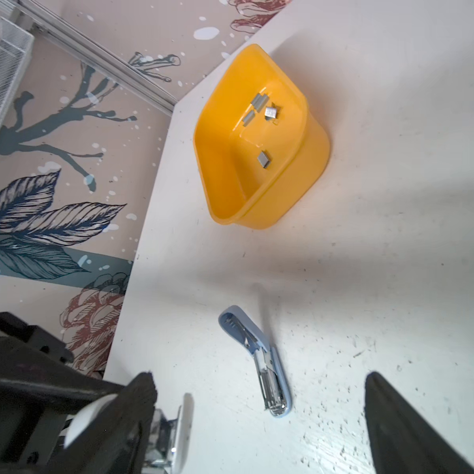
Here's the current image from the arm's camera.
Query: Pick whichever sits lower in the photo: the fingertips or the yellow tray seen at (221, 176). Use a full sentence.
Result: In the photo, the fingertips appear lower than the yellow tray seen at (221, 176).
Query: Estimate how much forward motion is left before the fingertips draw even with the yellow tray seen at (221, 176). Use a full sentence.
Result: Measured along the approach axis, the fingertips are short of the yellow tray seen at (221, 176) by 33 centimetres.
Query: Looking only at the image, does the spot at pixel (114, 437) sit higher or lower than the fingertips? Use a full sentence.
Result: In the image, the spot at pixel (114, 437) appears lower than the fingertips.
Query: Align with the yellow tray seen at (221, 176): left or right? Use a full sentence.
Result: Relative to the end effector, the yellow tray seen at (221, 176) falls on the left.
